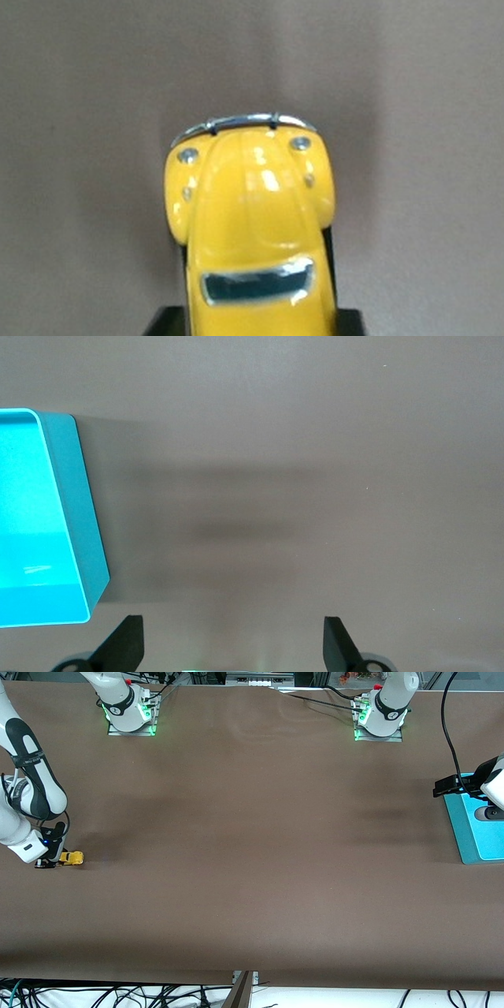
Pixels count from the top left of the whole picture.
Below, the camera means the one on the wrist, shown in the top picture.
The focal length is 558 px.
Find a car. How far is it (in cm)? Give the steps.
Pixel: (259, 293)
Edges: (186, 301), (335, 289)
Apparent span = √((335 − 186)² + (301 − 289)²) = 149 px
Real span ≈ 3.9 cm
Distance = focal length × real span / apparent span = 558 × 3.9 / 149 = 14.6 cm
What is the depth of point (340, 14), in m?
0.159
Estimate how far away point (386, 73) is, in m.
0.163
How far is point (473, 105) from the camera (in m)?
0.166
